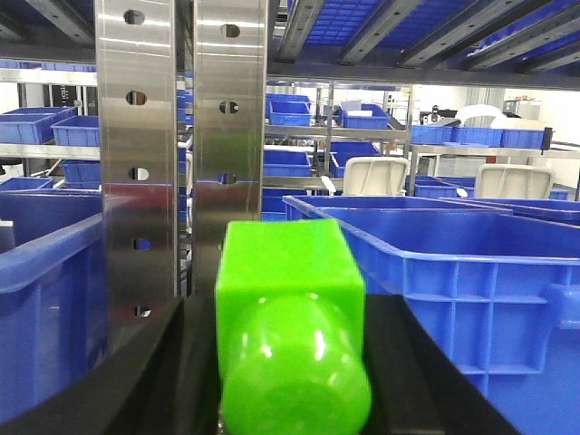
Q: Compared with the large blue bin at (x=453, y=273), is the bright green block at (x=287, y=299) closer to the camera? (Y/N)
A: Y
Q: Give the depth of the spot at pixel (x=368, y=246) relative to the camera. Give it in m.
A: Approx. 0.341m
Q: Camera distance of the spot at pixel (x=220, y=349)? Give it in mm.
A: Approx. 91mm
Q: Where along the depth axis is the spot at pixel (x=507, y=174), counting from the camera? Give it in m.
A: Approx. 2.297m
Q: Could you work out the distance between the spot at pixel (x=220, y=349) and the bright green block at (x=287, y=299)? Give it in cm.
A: Approx. 1.7cm
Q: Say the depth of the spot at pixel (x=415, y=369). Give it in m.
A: Approx. 0.082m
